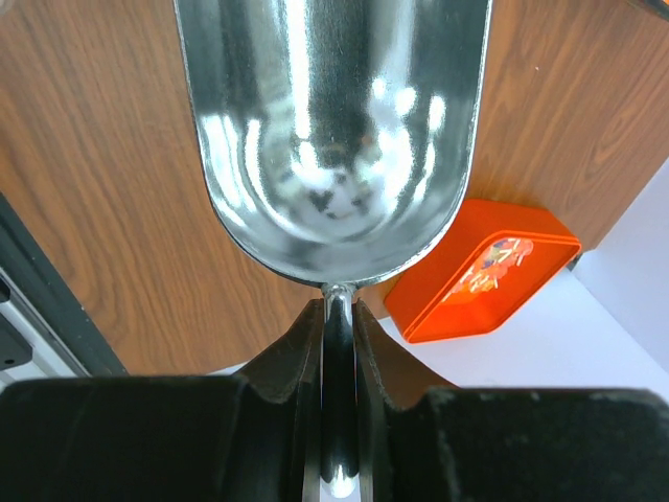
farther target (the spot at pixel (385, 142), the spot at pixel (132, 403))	spot at pixel (385, 142)
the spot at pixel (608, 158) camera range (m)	0.483
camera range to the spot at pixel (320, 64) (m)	0.093
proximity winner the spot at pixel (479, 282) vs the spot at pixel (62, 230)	spot at pixel (62, 230)
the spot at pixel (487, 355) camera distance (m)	0.600
